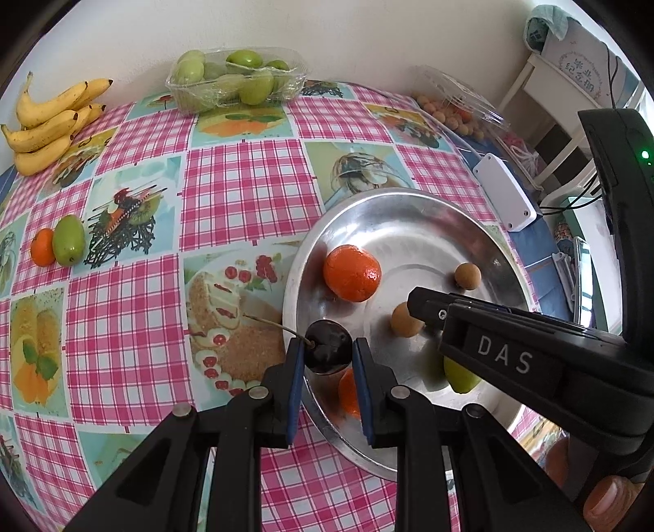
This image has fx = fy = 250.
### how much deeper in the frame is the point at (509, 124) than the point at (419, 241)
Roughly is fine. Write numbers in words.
Ten centimetres

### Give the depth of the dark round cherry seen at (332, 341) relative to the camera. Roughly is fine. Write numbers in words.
Twelve centimetres

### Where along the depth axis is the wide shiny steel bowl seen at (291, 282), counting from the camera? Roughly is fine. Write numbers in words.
Fifteen centimetres

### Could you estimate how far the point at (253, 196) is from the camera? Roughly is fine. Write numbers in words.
Twenty-one centimetres

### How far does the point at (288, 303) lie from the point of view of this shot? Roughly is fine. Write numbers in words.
Fourteen centimetres

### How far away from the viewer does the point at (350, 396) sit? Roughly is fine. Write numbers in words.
Fourteen centimetres

